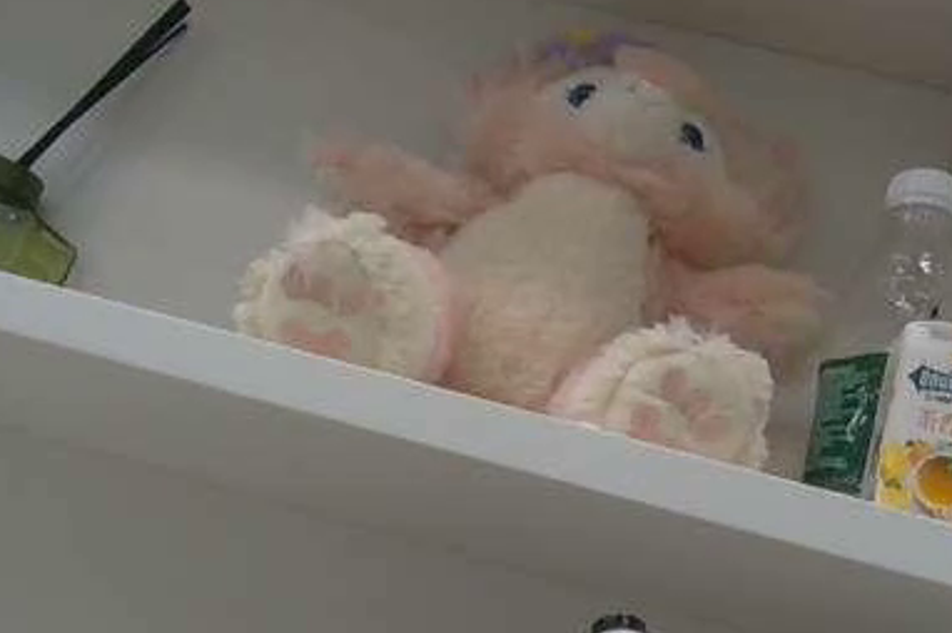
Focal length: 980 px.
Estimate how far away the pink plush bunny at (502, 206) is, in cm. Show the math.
Real size ≈ 23.4 cm
Edge pixels: (322, 159), (814, 288)
Size in pixels = √((814 − 322)² + (288 − 159)²) = 509 px
Distance = focal length × real size / size in pixels = 980 × 23.4 / 509 = 45.1 cm
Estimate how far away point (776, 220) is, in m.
0.51
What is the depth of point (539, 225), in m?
0.43
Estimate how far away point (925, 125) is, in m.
0.57
